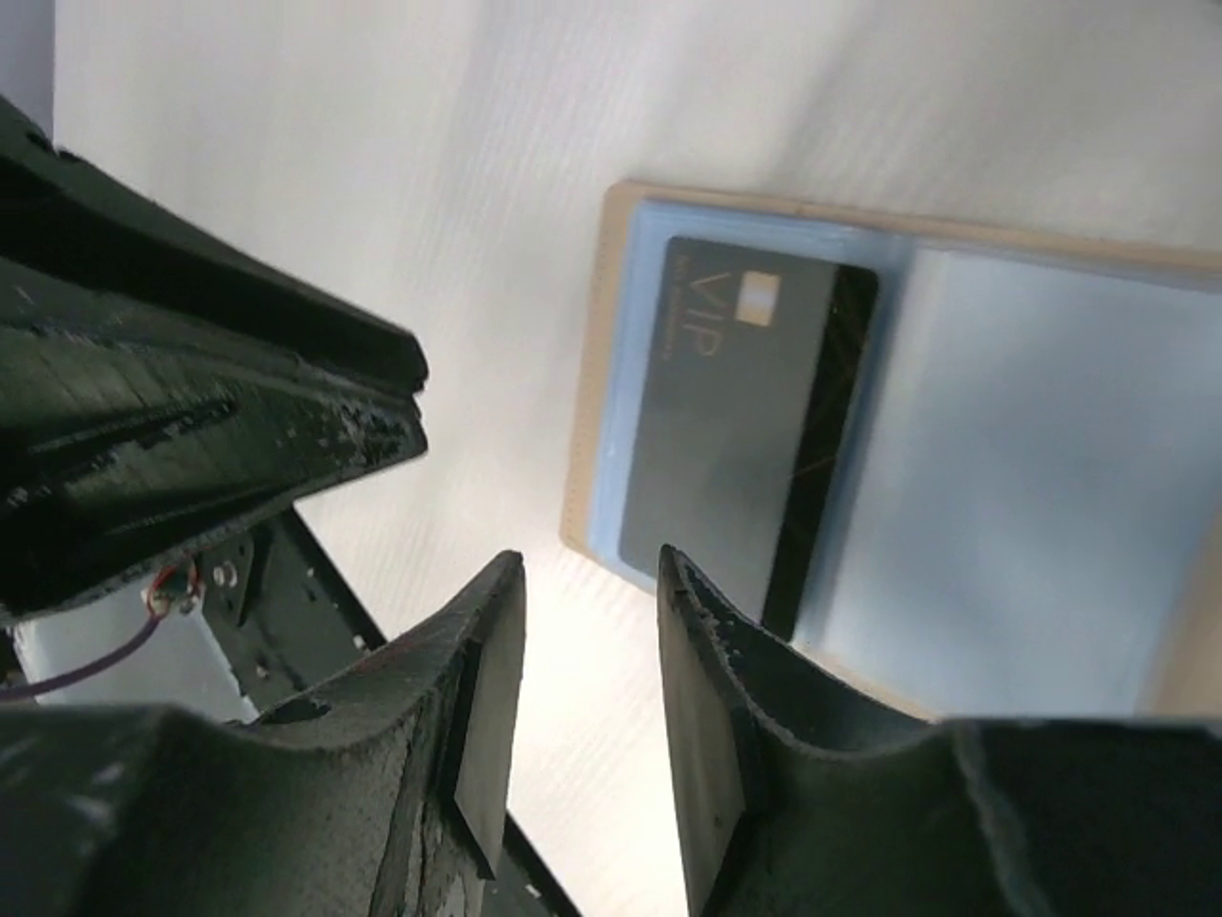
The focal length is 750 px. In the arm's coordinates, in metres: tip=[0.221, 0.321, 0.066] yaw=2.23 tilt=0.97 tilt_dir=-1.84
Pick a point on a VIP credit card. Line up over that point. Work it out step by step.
VIP credit card: pixel (732, 402)
Spot straight below the gripper: (719, 526)
Error right in the image ≈ 0.003 m
Error up in the image ≈ 0.030 m
Image right, in the arm's axes = (cos(yaw), sin(yaw)) = (cos(2.23), sin(2.23)) = (-0.612, 0.790)
Image up, in the arm's axes = (-sin(yaw), cos(yaw)) = (-0.790, -0.612)
Move = error right × image right + error up × image up = 0.003 × (-0.612, 0.790) + 0.030 × (-0.790, -0.612) = (-0.026, -0.016) m
Goal = tip + move = (0.221, 0.321) + (-0.026, -0.016) = (0.195, 0.305) m
Distance to move = √((-0.026)² + (-0.016)²) = 0.031 m
Lined up already (within 0.02 m)? 0.031 ≥ 0.02, so no
